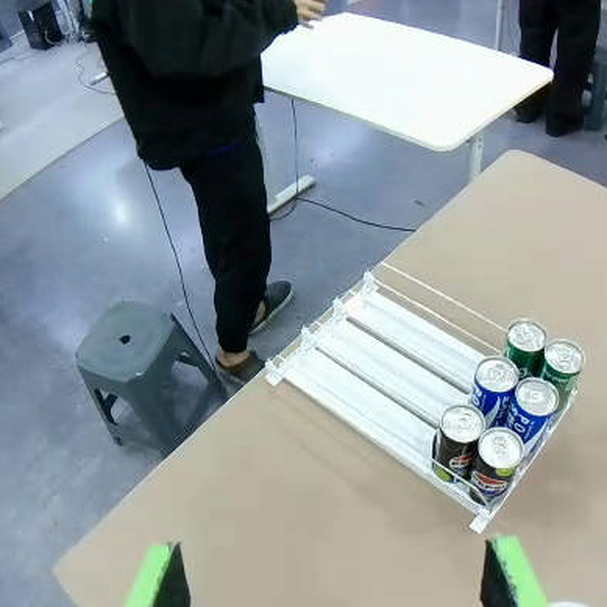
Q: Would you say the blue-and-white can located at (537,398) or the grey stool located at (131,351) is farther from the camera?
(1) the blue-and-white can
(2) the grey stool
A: 2
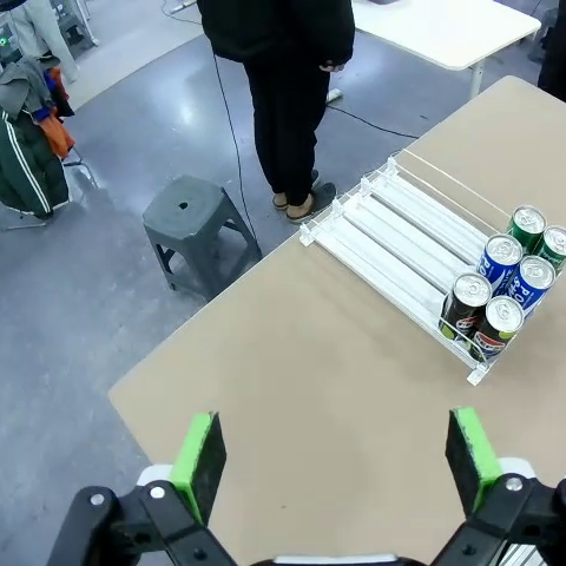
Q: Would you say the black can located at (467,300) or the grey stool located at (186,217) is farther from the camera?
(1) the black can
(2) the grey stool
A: 2
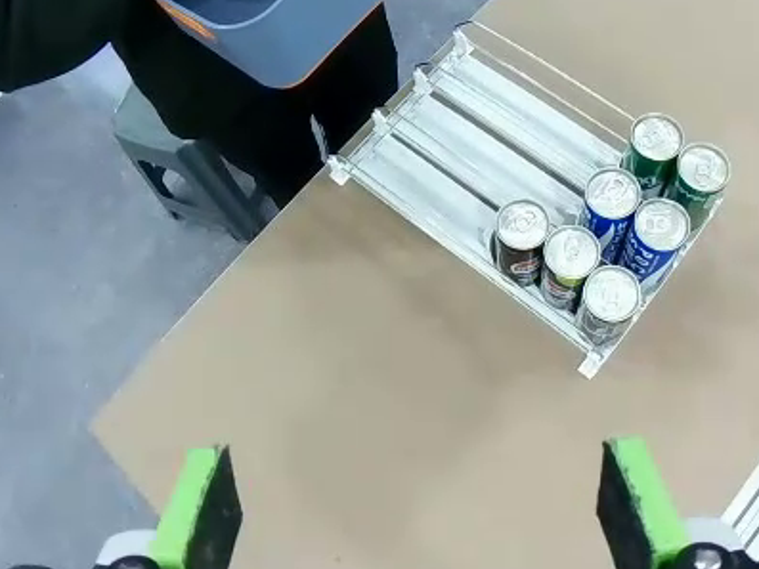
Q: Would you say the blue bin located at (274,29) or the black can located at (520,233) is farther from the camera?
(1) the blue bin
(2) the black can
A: 2
